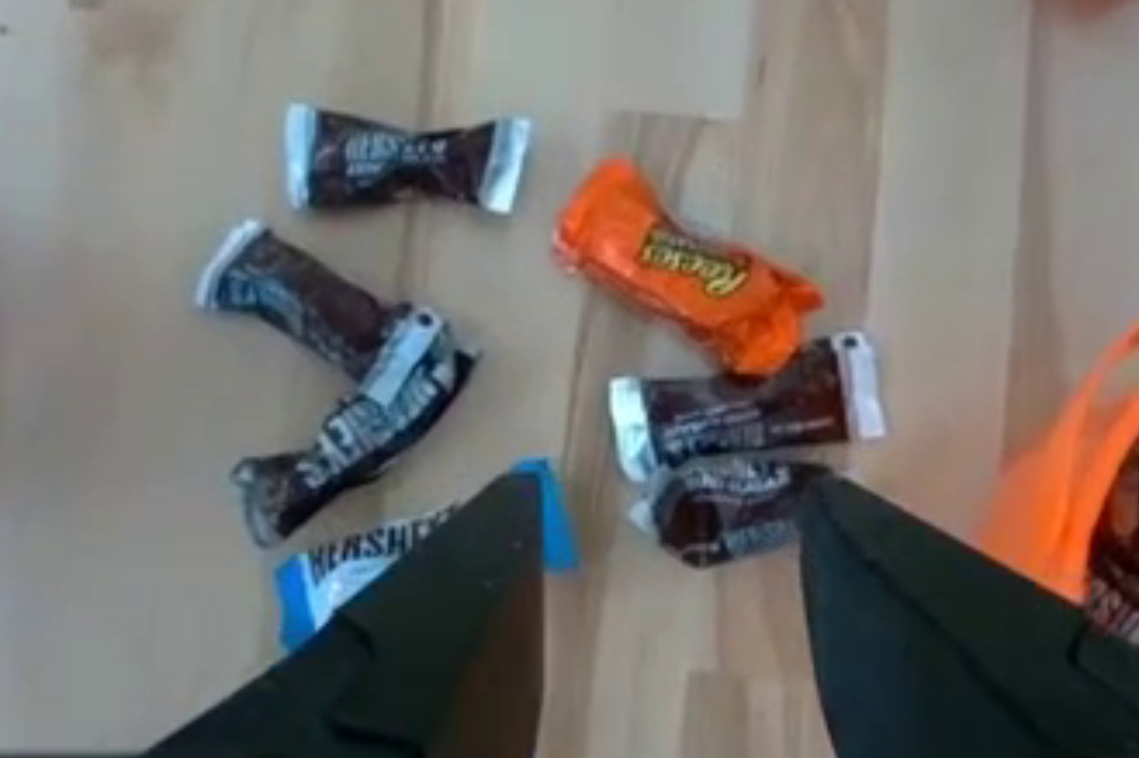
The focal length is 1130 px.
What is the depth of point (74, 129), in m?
0.355
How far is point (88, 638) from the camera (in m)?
0.339
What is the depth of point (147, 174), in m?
0.353
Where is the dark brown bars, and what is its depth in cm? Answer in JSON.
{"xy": [739, 420], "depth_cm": 32.6}
